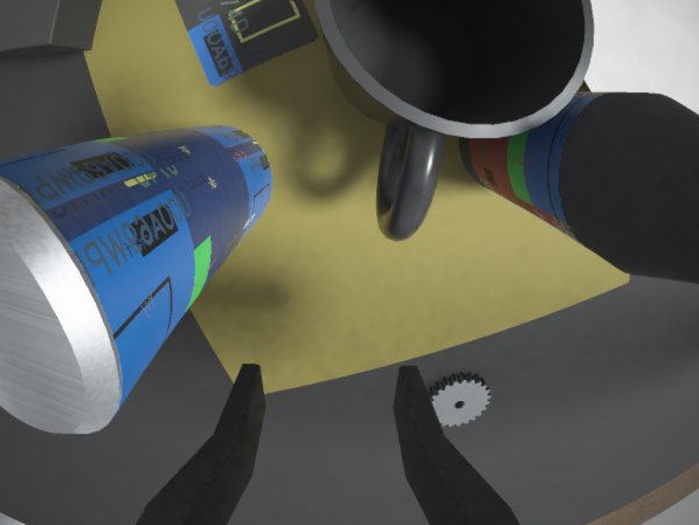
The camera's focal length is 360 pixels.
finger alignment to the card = left by 42mm, up by 134mm
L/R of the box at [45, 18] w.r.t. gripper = left
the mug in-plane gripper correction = right by 53mm, up by 111mm
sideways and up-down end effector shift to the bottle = right by 60mm, up by 73mm
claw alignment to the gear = right by 80mm, down by 77mm
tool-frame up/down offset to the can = up by 64mm
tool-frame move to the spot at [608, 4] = right by 145mm, up by 161mm, forward by 72mm
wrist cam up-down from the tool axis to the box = up by 145mm
